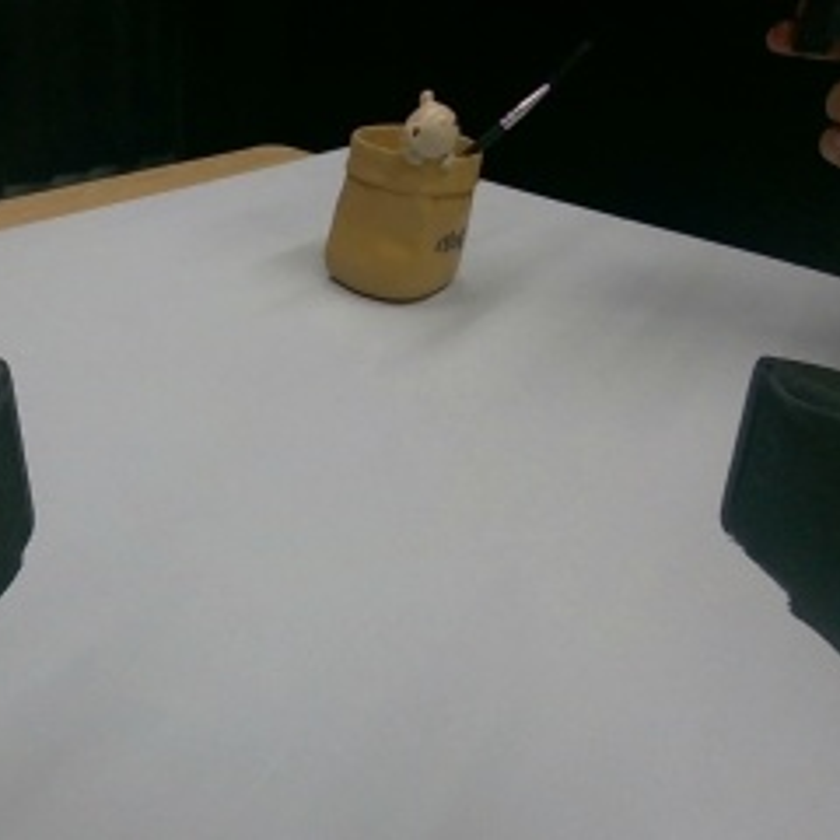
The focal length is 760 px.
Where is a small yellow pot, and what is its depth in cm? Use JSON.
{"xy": [397, 236], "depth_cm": 39.7}
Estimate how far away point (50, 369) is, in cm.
32.5
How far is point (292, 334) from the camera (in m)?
0.375
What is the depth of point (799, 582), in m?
0.082
